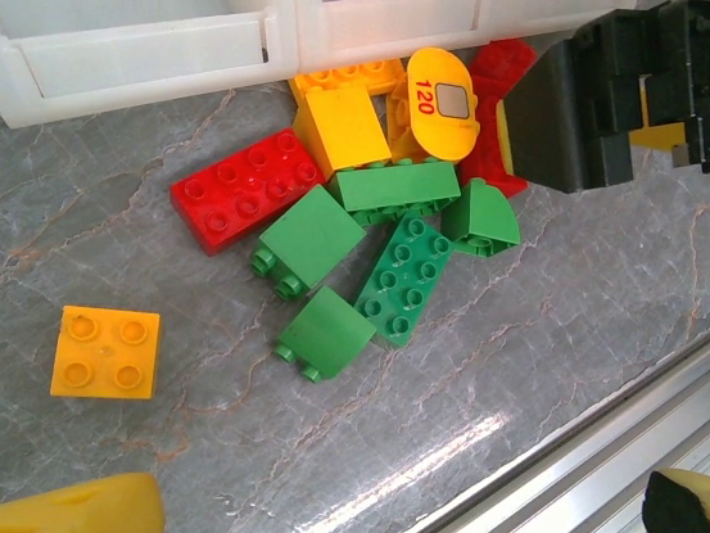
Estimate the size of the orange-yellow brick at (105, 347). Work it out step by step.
Real span ≈ 3.1 cm
Opposite edges: (101, 396), (109, 309)
Span in the image = √((109 - 101)² + (396 - 309)²) = 87 px
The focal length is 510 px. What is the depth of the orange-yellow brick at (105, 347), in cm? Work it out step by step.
Distance = focal length × real span / span in the image = 510 × 3.1 / 87 = 18.2 cm
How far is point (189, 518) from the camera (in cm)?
21.5
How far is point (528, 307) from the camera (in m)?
0.301
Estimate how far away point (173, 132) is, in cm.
23.7
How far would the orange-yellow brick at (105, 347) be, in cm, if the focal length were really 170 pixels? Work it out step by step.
Distance = focal length × real span / span in the image = 170 × 3.1 / 87 = 6.1 cm
